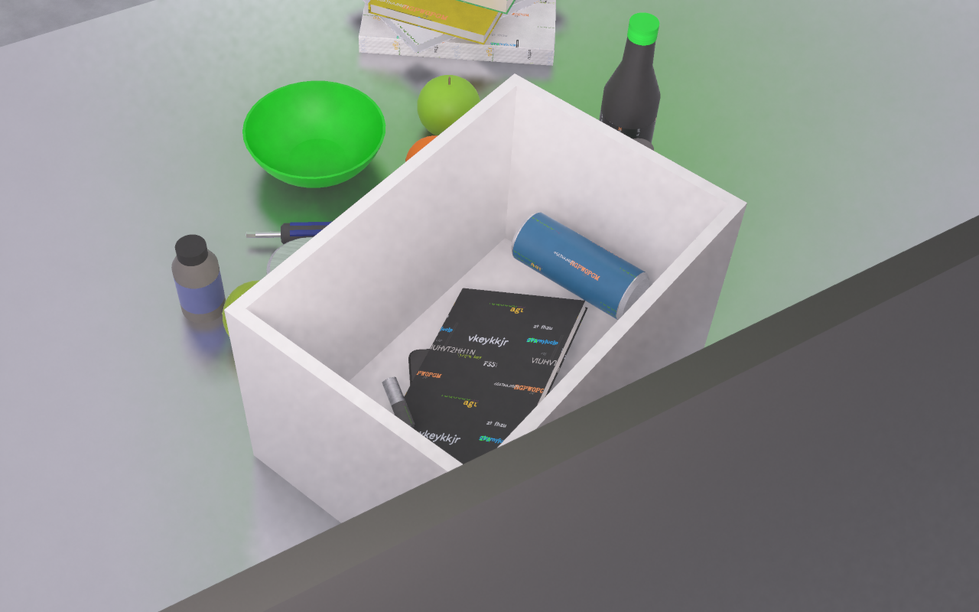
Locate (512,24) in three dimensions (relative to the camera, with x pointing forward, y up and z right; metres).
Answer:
(1.528, 0.350, 0.029)

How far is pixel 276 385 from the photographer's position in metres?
1.012

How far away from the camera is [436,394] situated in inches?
46.14

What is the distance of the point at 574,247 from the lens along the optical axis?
3.877ft

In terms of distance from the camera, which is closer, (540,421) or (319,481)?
(540,421)

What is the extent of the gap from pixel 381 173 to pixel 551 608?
2.679ft

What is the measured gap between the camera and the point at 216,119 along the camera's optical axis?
4.715 ft

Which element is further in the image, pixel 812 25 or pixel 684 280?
pixel 812 25

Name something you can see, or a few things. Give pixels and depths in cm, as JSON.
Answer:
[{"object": "bottle", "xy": [197, 280], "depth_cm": 120.0}, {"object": "battery", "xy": [398, 401], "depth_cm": 114.6}]

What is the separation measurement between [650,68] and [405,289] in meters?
0.337

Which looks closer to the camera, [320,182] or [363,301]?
[363,301]

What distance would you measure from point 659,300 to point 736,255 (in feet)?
1.144

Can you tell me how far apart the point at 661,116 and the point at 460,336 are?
435mm

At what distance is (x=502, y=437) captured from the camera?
3.643ft

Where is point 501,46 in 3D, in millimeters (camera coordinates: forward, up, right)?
(1502, 318, 14)

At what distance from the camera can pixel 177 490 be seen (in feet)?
3.703

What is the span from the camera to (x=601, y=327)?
126.4 cm

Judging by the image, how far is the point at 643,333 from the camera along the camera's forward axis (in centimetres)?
103.2
